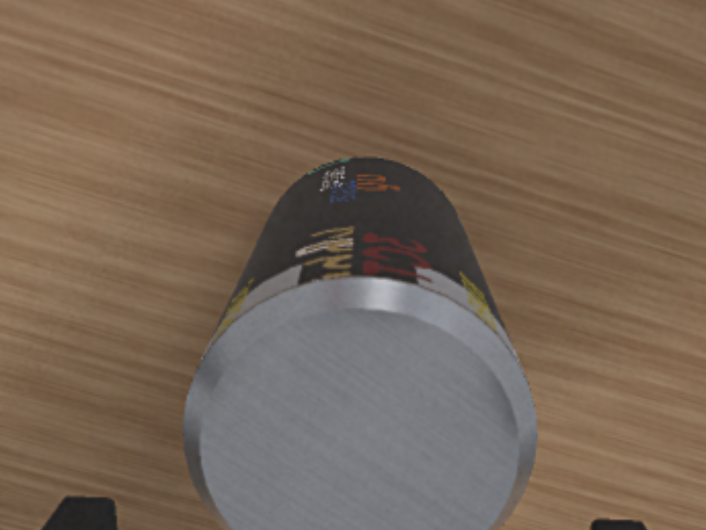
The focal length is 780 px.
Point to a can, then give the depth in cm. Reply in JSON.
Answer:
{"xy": [360, 387], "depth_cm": 13.6}

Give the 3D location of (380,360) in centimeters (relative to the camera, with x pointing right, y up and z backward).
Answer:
(0.5, -1.7, -13.4)

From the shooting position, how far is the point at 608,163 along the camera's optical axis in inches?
9.67

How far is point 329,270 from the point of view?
139 millimetres

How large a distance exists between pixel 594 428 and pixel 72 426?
18.6 centimetres

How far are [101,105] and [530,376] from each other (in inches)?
6.52

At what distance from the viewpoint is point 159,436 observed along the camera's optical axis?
27.9 centimetres

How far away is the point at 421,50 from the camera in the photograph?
23.6 cm

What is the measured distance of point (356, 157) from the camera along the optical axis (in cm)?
24.1

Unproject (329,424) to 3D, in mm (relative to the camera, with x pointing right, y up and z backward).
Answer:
(-4, -28, -138)

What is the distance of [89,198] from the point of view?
25.2 centimetres

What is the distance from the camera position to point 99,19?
0.773ft

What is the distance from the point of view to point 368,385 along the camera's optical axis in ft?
0.446

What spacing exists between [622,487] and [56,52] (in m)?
0.241
